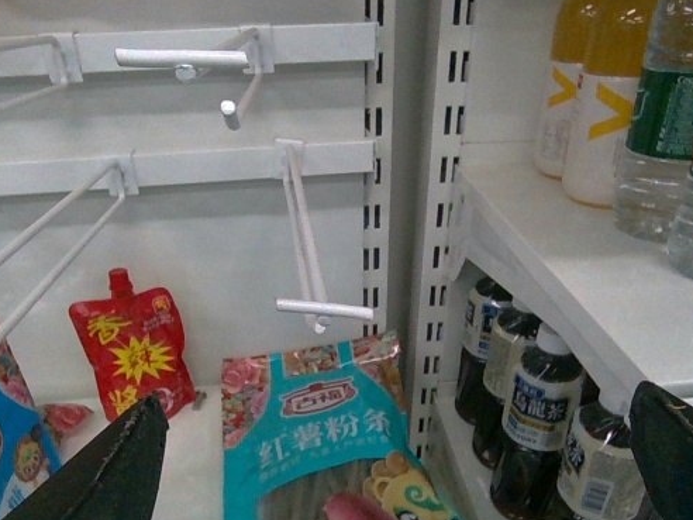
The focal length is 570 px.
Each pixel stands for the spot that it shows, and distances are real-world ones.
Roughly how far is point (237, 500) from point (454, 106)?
0.410 metres

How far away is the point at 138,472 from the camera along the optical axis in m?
0.084

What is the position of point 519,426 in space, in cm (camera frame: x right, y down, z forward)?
(15.1, 14.6, 48.5)

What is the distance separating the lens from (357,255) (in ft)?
1.987

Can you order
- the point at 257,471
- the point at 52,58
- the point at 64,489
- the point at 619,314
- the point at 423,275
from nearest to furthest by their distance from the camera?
the point at 64,489
the point at 619,314
the point at 52,58
the point at 257,471
the point at 423,275

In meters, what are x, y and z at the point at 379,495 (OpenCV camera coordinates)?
(0.026, 0.188, 0.439)

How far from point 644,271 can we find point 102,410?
53.5 centimetres

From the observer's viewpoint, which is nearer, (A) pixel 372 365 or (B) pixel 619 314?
(B) pixel 619 314

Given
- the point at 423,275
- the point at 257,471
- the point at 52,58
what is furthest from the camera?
the point at 423,275

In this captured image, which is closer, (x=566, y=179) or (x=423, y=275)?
(x=566, y=179)

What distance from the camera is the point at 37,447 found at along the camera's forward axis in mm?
392

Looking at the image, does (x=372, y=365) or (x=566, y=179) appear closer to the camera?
(x=566, y=179)

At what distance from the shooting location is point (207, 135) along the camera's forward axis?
51.1cm

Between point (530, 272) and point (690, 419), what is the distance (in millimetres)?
320

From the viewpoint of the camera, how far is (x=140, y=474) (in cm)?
8.4

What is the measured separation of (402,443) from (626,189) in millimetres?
277

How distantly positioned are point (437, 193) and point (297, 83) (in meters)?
0.179

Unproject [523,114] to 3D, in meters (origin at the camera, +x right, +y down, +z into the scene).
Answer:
(0.170, -0.140, 0.552)

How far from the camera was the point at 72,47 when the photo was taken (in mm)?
445

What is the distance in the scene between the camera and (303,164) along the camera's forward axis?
516 mm

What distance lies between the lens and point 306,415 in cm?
53.2

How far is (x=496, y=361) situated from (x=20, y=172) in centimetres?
46.0

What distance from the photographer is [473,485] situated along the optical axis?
0.573 m
